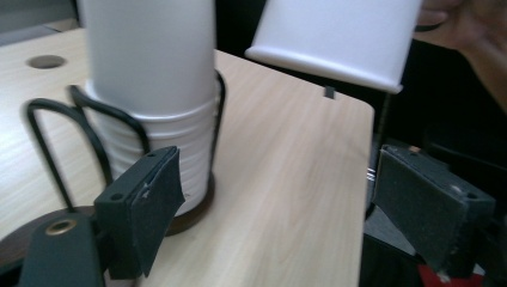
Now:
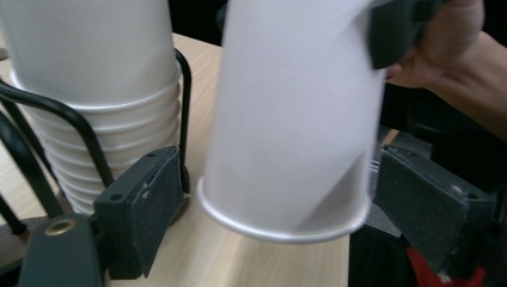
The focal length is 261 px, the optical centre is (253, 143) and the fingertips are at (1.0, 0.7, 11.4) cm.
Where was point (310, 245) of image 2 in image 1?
[323, 251]
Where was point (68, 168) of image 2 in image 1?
[122, 166]
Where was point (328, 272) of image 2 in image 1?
[339, 277]
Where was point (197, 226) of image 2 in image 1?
[221, 225]
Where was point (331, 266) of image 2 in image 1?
[343, 272]
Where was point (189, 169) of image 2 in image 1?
[218, 174]
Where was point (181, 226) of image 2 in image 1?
[206, 224]
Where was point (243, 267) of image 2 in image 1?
[261, 265]
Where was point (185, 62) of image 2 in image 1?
[222, 81]
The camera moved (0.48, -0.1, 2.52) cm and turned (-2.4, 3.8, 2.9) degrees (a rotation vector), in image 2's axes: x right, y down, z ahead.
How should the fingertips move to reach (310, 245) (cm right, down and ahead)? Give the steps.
Match in image 1: (323, 251)
Lens distortion: small
Corrected for the turn = (323, 251) rotated by (2.4, -3.8, -2.9) degrees = (309, 234)
Disparity in y = 234 − 245 = -11 px
Pixels from centre = 234 − 143 = 91 px
Depth = (focal length × move down − pixels from centre × move ahead) ÷ disparity = (261 × (-0.1) − 91 × 2.52) ÷ (-11) = (-26.1 − 229.32) ÷ (-11) = -255.42 ÷ (-11) = 23.2 cm
Right of the camera = (x − centre x) × depth ÷ focal length = (310 − 253) × 23.2 ÷ 261 = 5.1 cm
Down from the camera = (y − centre y) × depth ÷ focal length = (245 − 143) × 23.2 ÷ 261 = 9.1 cm
Offset = (right, down, depth) − fingertips = (5.1, 9.1, 23.2) − (1.0, 0.7, 11.4) = (4.1, 8.4, 11.8) cm
Would the fingertips close on that exact spot? no
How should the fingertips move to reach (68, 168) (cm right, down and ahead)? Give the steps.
Match in image 1: (122, 166)
Lens distortion: small
Corrected for the turn = (122, 166) rotated by (2.4, -3.8, -2.9) degrees = (101, 163)
Disparity in x = 101 − 68 = 33 px
Pixels from centre = 101 − 253 = -152 px
Depth = (focal length × move right − pixels from centre × move ahead) ÷ disparity = (261 × 0.48 − (-152) × 2.52) ÷ 33 = (125.28 − (-383.04)) ÷ 33 = 508.32 ÷ 33 = 15.4 cm
Right of the camera ≈ -11.1 cm
Down from the camera ≈ 1.5 cm
Offset = (right, down, depth) − fingertips = (-11.1, 1.5, 15.4) − (1.0, 0.7, 11.4) = (-12.1, 0.8, 4.0) cm
Would the fingertips close on that exact spot? no
